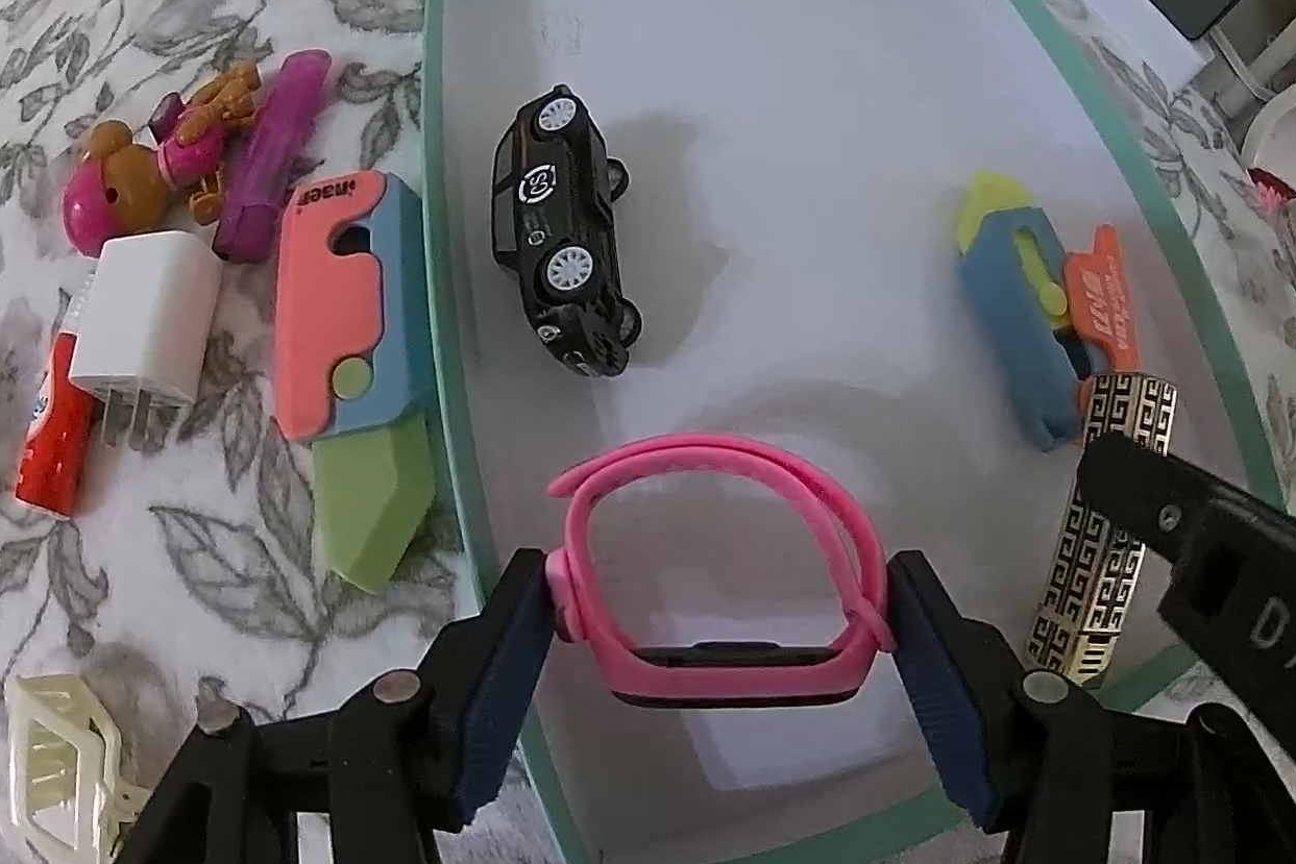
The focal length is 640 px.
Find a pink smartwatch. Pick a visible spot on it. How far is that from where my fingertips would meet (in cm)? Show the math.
Where the fingertips would meet: pixel (712, 565), depth ≈ 13.1 cm
Pink smartwatch: pixel (713, 672), depth ≈ 10.4 cm
Ahead = object depth - fingertip depth = 10.4 - 13.1 = -2.7 cm
Right of the fingertips ≈ 0.0 cm
Down from the fingertips ≈ 1.3 cm
Distance = sqrt(ahead^2 + right^2 + down^2) = sqrt((-2.7)^2 + 0.0^2 + 1.3^2) = 3.0 cm
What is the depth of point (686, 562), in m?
0.143
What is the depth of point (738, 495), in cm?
15.0
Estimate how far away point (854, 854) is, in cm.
10.5
